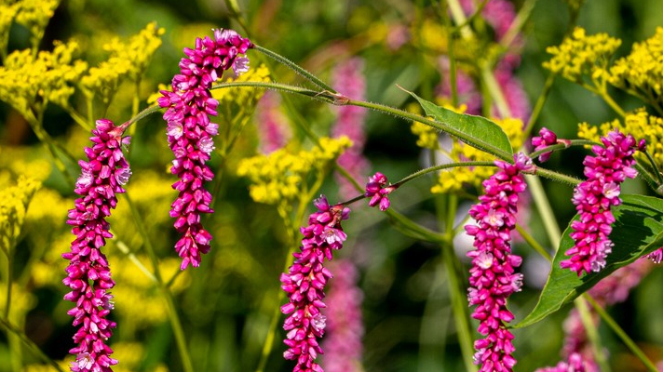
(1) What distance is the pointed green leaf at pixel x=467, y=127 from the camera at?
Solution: Approximately 45.9 centimetres
